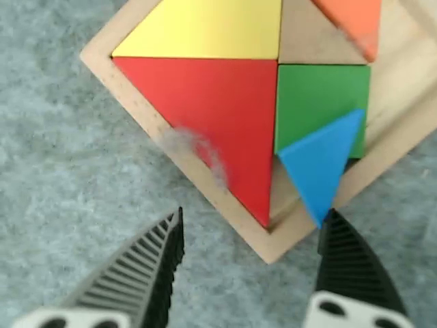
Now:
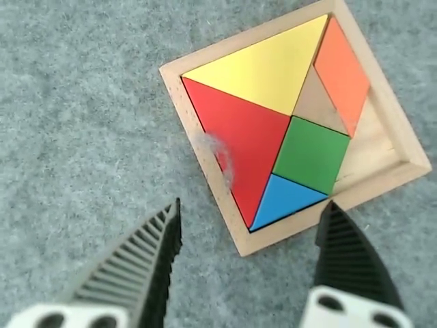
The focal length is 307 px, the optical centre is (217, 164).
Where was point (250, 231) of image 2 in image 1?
[268, 231]
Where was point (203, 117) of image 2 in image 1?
[159, 103]
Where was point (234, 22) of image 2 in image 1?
out of view
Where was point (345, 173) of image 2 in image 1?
[378, 109]
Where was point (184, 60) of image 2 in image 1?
[108, 30]
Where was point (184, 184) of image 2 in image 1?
[170, 195]
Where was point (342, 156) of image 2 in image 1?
[367, 93]
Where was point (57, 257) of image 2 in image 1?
hidden
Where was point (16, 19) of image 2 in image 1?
out of view
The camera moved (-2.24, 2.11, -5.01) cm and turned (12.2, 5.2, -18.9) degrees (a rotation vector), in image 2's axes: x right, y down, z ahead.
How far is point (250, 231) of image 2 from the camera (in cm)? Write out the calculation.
Same point in image 1: (268, 231)
Lens distortion: small
Without the rotation = (268, 231) rotated by (-12.2, -5.2, 18.9) degrees = (206, 312)
Disparity in y = 312 - 231 = 81 px
Pixels from centre = 312 - 164 = 148 px
Depth = (focal length * move down - pixels from centre * move ahead) / disparity = (307 * 2.11 - 148 * (-5.01)) / 81 = (647.77 - (-741.48)) / 81 = 1389.25 / 81 = 17.2 cm
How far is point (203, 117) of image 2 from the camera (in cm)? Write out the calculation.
Same point in image 1: (159, 103)
Lens distortion: small
Without the rotation = (159, 103) rotated by (-12.2, -5.2, 18.9) degrees = (144, 148)
Disparity in x = 144 - 203 = -59 px
Pixels from centre = 144 - 217 = -73 px
Depth = (focal length * move right - pixels from centre * move ahead) / disparity = (307 * (-2.24) - (-73) * (-5.01)) / (-59) = (-687.68 - 365.73) / (-59) = -1053.41 / (-59) = 17.9 cm
